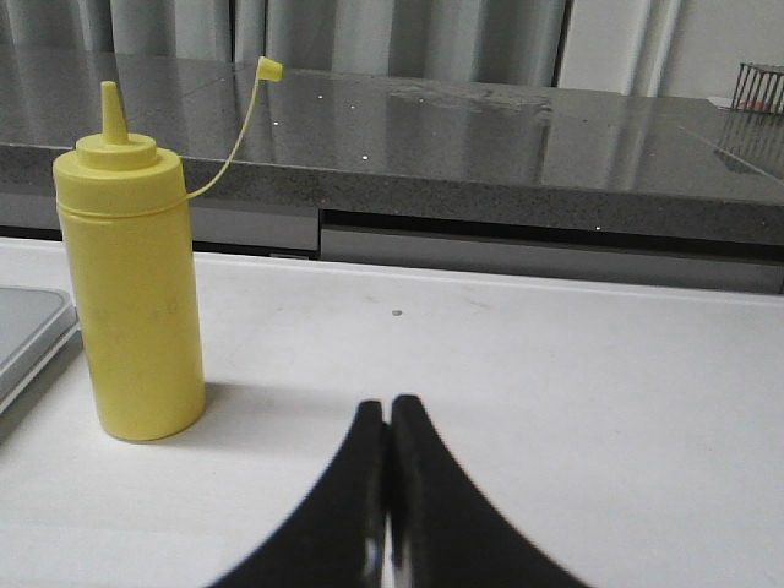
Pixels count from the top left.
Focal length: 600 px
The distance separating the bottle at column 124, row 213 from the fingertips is 23.0 centimeters.
